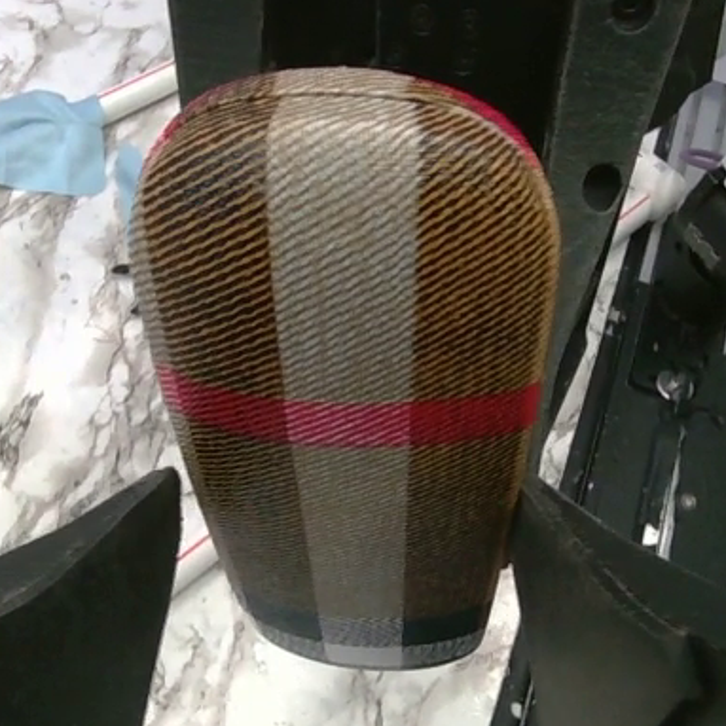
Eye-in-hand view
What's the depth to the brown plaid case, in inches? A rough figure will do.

Roughly 4in

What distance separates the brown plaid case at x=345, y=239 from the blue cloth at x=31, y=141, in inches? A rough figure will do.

Roughly 25in

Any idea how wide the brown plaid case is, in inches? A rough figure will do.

Roughly 2in

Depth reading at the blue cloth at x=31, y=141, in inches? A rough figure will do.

Roughly 24in

